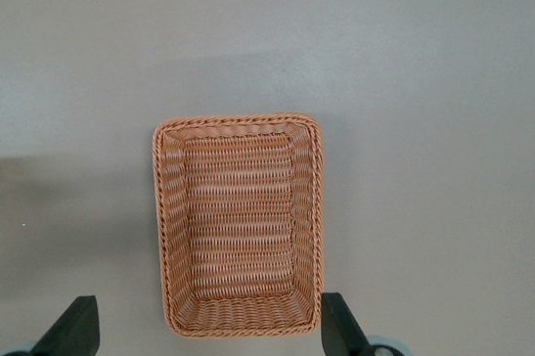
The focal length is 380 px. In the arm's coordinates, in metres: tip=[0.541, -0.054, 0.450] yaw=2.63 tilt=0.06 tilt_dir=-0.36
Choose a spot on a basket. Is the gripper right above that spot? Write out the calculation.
Basket: at (238, 178)
Going straight down, the gripper lands at: (243, 165)
Offset right in the picture ≈ -0.008 m
Offset up in the picture ≈ -0.021 m
Picture right, in the arm's axes = (cos(yaw), sin(yaw)) = (cos(2.63), sin(2.63)) = (-0.872, 0.490)
Picture up, in the arm's axes = (-sin(yaw), cos(yaw)) = (-0.490, -0.872)
Move = offset right · picture right + offset up · picture up = -0.008 · (-0.872, 0.490) + (-0.021) · (-0.490, -0.872) = (0.017, 0.014) m
New position = tip + move = (0.541, -0.054) + (0.017, 0.014) = (0.558, -0.040) m
Distance to move = √(0.017² + 0.014²) = 0.022 m
Lined up (within 0.02 m)? 0.022 ≥ 0.02, so no
